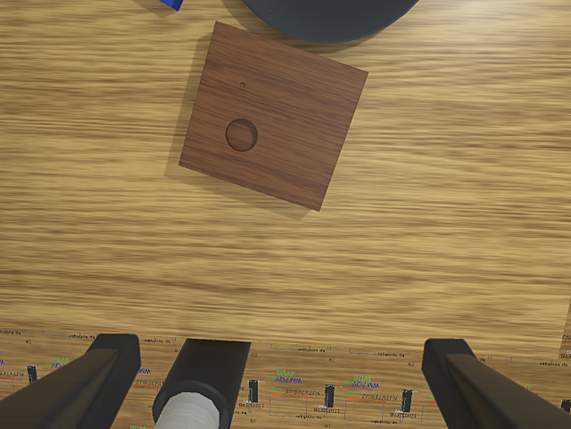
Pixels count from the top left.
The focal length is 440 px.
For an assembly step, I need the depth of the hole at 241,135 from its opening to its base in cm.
0.9 centimeters
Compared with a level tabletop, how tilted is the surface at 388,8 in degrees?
26 deg
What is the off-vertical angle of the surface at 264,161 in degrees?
90 deg
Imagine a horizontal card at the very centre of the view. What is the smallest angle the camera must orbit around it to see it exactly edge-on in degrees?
75 deg
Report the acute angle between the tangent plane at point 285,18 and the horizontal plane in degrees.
26 deg
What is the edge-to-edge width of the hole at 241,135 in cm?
3.0 centimeters
